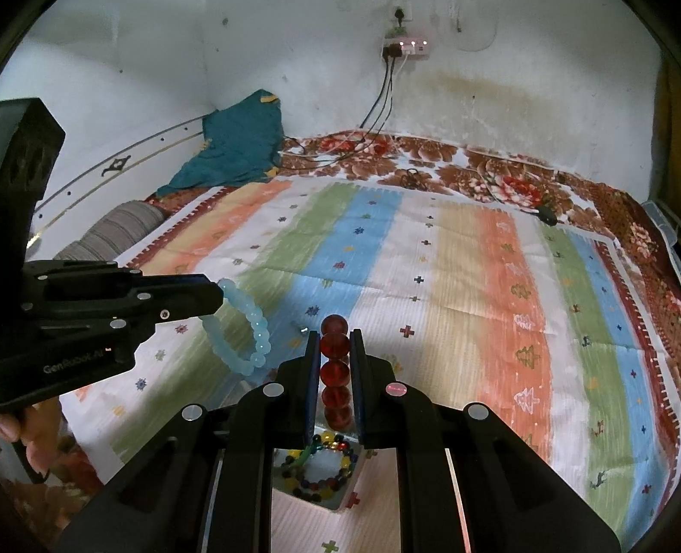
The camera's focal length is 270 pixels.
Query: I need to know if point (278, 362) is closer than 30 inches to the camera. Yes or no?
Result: yes
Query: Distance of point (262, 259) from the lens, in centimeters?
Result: 49.3 centimeters
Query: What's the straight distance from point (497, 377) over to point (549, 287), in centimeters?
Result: 25.0 centimeters
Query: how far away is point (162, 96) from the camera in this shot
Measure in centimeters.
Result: 77.4 centimeters
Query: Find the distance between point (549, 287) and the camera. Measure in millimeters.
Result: 391 millimeters
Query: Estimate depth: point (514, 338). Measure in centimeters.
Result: 32.2 centimeters
